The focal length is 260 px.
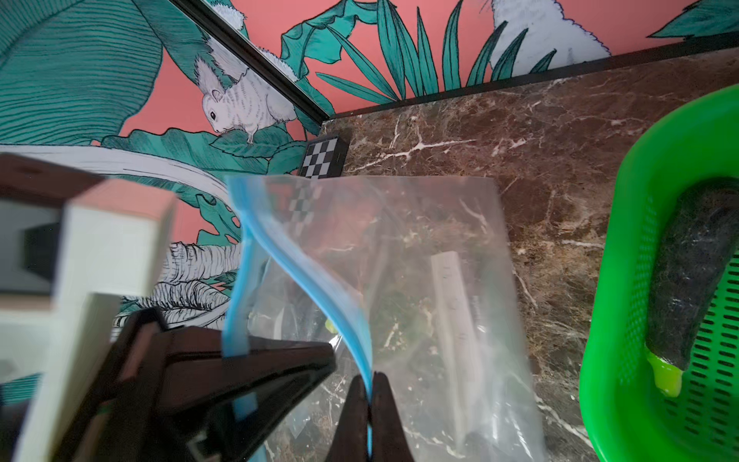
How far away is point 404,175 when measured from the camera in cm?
46.7

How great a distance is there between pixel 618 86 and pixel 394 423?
419 millimetres

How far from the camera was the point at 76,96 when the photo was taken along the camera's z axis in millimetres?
439

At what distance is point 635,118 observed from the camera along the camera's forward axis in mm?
279

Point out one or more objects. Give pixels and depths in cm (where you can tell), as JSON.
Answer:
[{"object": "blue zipper strip", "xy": [303, 273]}, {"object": "green basket", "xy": [612, 240], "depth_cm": 18.8}, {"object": "eggplant", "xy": [691, 280]}, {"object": "zip-top bag", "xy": [399, 280]}]

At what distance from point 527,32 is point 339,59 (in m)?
0.332

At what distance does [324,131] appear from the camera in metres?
0.694

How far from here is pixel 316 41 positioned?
49.9 cm

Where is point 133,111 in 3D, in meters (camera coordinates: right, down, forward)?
(-0.442, -0.225, 0.491)

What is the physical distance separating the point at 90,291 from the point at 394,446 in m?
0.087

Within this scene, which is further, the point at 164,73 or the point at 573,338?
the point at 164,73

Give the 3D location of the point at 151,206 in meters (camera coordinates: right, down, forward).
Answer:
(-0.064, -0.009, 0.077)

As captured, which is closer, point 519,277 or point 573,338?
point 573,338

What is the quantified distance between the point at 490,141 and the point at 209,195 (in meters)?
0.594

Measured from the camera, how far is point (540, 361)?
271 mm

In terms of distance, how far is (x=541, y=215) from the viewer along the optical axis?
0.309 metres

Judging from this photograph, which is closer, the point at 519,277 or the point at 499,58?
the point at 519,277

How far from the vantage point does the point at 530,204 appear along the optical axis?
321 millimetres
